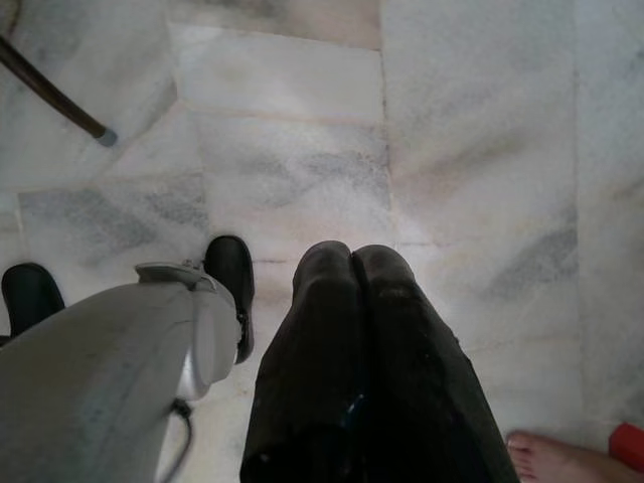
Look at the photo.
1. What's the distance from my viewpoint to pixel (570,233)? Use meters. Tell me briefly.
0.670 meters, roughly.
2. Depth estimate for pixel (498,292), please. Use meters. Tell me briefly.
About 0.665 meters.
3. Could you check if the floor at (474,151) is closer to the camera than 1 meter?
yes
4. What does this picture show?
It shows a downward view of a marble floor with two dark gripper-like fingers, a grey device, dark shoes and part of a bare foot.
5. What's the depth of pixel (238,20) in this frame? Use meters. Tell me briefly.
Depth: 0.587 meters.
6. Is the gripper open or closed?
It looks closed.
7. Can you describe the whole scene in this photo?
The camera looks down at a pale marble tiled floor with grey and brownish streaks. Two long, dark, shiny shapes sit side by side at the bottom centre, with a light grey device and a pair of dark shoes to the left. Part of a bare foot and something red show at the lower right, and a thin brown rod with a grey tip comes in at the upper left.
